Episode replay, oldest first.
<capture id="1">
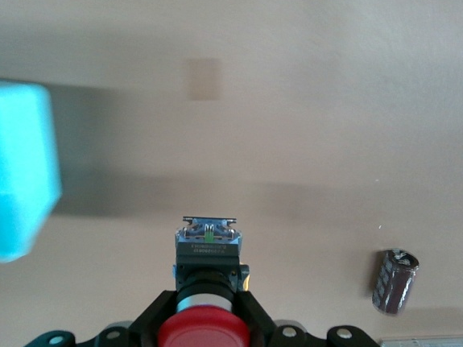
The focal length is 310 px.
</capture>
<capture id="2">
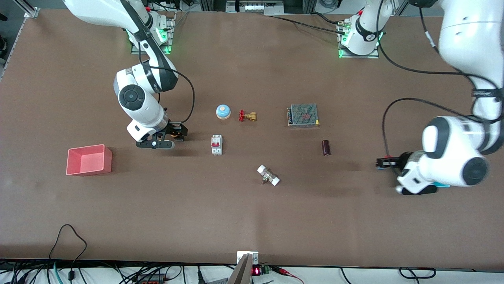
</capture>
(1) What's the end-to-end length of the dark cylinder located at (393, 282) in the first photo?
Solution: roughly 6.6 centimeters
